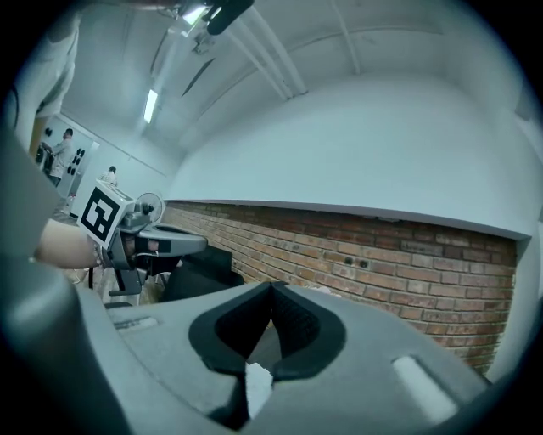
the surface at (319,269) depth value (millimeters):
613
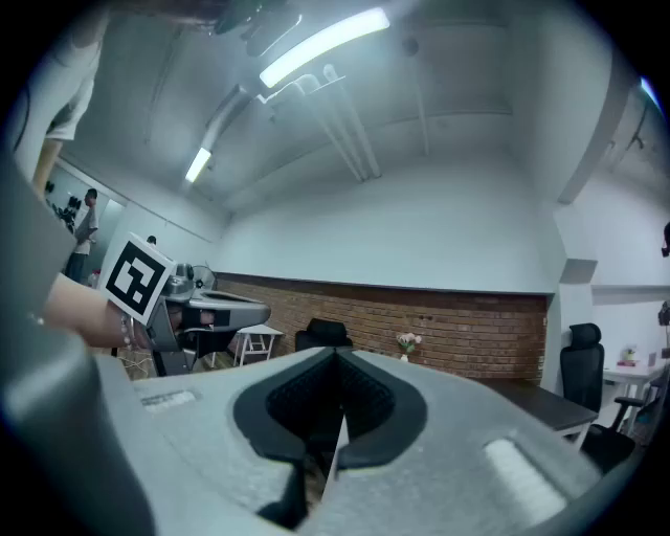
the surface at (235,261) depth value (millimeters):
2716
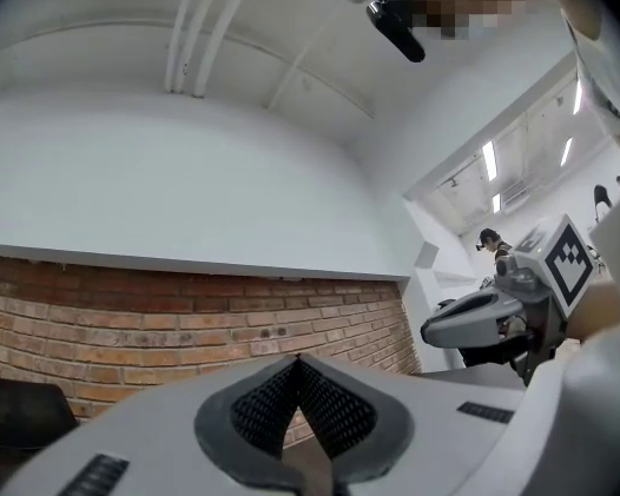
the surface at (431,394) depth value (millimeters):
44
